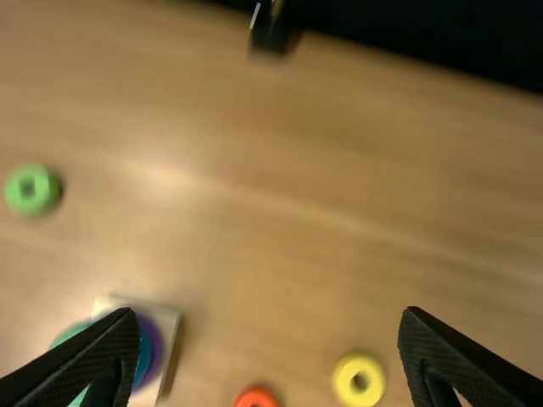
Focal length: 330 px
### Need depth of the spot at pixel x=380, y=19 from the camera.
The distance between the lens and the spot at pixel x=380, y=19 is 0.437 metres.

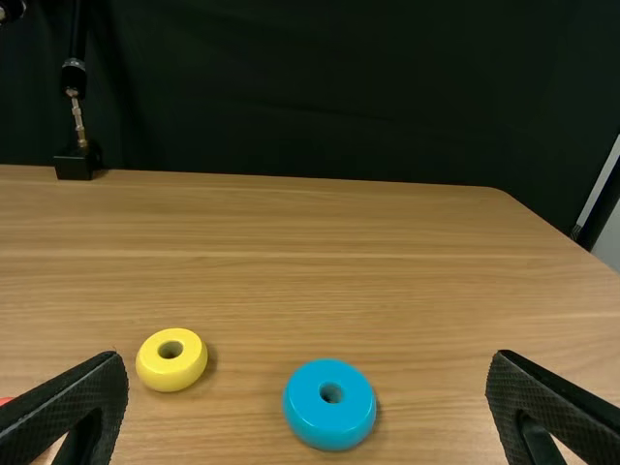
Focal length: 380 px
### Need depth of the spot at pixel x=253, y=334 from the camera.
The distance between the lens and the spot at pixel x=253, y=334 is 0.316 metres.

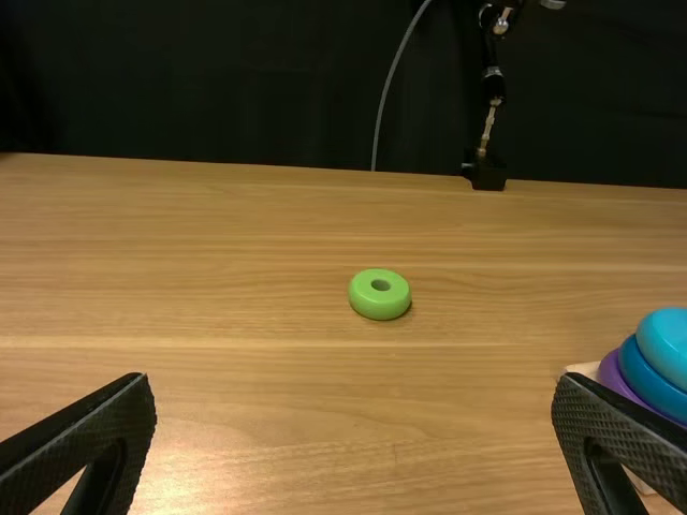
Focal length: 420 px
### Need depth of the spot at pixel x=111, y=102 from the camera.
The distance between the lens and the spot at pixel x=111, y=102 is 0.606 metres.

